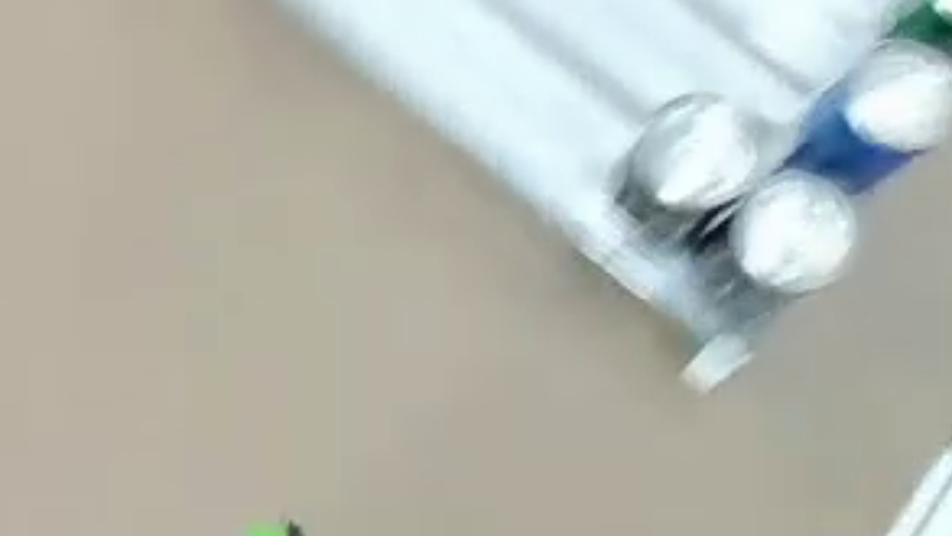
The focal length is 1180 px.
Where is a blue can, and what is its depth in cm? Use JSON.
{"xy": [891, 112], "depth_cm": 49.5}
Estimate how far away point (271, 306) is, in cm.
59.5
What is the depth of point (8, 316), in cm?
57.9
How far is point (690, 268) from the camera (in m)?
0.612
